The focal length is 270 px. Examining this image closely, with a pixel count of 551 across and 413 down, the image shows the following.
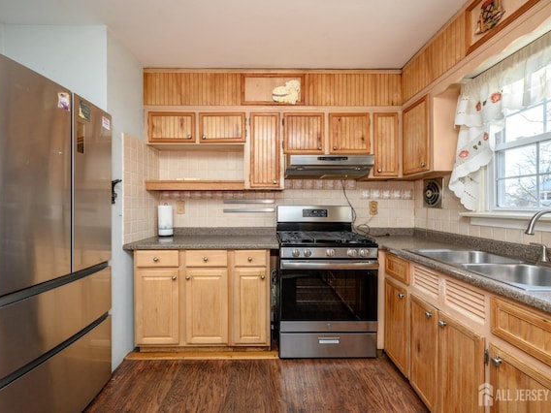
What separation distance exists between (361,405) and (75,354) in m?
1.71

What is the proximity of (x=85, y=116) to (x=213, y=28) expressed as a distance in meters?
1.08

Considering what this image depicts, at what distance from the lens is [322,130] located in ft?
8.32

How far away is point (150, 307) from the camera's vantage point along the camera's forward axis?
2159 millimetres

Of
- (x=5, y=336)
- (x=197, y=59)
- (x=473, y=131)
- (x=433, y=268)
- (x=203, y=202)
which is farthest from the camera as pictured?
(x=203, y=202)

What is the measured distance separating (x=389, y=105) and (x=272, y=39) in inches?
49.3

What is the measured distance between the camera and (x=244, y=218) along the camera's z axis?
110 inches

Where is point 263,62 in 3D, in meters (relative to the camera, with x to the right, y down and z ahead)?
(-0.11, -1.29, 2.40)

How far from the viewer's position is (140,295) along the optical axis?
2.15 metres

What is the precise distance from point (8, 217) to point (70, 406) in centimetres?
110

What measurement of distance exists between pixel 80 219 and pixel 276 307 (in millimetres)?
1722

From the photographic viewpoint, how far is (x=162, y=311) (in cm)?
217

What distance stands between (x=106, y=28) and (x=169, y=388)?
2573 millimetres

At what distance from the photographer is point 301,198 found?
2818 mm

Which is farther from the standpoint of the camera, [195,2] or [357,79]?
[357,79]

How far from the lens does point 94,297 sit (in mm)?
1664

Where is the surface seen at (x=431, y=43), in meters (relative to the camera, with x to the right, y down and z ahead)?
(1.20, -1.26, 2.10)

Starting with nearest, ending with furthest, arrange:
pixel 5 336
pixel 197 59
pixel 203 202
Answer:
1. pixel 5 336
2. pixel 197 59
3. pixel 203 202

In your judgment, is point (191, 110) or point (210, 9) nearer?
point (210, 9)

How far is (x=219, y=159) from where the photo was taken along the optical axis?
2.80 m

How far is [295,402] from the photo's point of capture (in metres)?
1.68

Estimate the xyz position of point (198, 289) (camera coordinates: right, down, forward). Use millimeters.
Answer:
(-630, 675, 2176)
